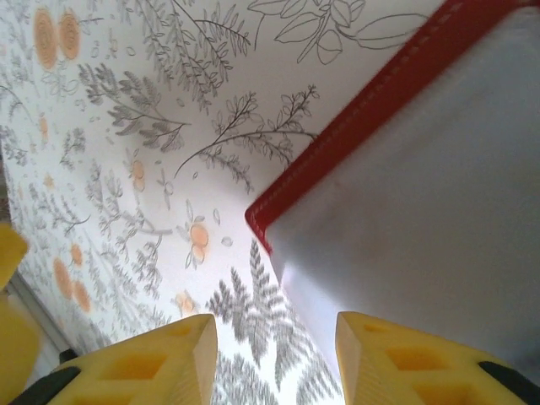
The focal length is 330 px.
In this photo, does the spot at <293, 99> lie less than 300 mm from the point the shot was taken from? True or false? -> true
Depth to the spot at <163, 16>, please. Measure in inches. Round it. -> 6 in
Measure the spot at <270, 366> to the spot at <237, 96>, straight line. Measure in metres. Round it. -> 0.12 m
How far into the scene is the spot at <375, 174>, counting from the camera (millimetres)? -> 96 mm
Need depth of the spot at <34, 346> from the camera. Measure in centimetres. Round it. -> 6 cm
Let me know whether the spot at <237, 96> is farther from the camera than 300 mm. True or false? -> false
